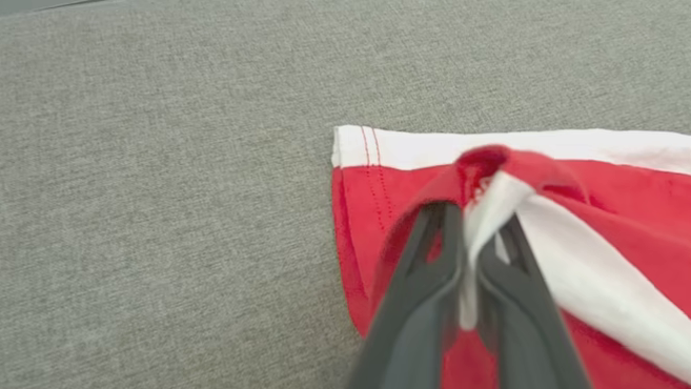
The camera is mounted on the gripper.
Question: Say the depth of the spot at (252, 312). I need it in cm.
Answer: About 19.2 cm

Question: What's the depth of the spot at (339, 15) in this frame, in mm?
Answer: About 268 mm

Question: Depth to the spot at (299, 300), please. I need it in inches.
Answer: About 7.7 in

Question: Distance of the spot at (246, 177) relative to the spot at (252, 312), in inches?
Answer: About 2.1 in

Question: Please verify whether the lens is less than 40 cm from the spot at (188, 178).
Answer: Yes

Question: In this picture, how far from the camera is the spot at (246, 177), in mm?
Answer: About 216 mm

